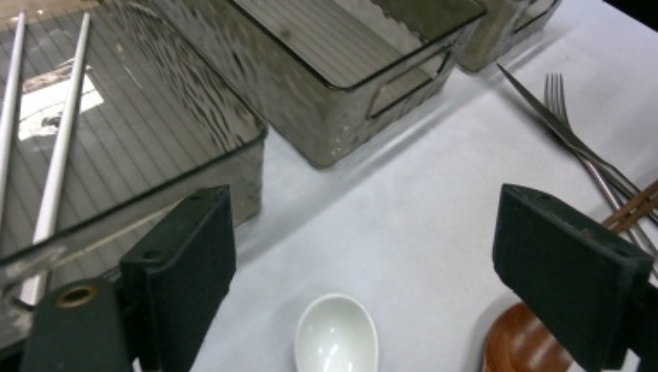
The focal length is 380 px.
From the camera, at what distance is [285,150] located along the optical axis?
0.26m

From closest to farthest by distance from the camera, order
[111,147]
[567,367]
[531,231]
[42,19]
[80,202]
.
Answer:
[531,231], [567,367], [80,202], [111,147], [42,19]

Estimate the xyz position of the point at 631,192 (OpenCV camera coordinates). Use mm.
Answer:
(235, 5, 284)

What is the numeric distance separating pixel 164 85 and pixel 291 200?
0.13m

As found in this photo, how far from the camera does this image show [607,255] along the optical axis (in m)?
0.07

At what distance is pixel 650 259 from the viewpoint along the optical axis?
6.2 cm

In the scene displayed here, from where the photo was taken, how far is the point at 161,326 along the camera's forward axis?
0.217ft

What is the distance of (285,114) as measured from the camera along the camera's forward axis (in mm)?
247

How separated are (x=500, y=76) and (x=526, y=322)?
23.5 centimetres

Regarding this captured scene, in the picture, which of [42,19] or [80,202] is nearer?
[80,202]

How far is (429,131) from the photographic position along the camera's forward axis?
0.966 ft

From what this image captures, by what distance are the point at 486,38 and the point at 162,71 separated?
0.850 ft

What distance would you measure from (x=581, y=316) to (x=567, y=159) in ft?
0.91

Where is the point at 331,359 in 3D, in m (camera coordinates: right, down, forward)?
(0.001, 0.091, 0.196)

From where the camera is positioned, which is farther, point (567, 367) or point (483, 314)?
point (483, 314)

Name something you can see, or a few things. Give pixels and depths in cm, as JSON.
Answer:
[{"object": "white ceramic spoon", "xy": [336, 343], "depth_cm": 19.8}]

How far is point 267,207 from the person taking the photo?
0.24 m

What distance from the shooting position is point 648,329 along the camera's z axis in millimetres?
63
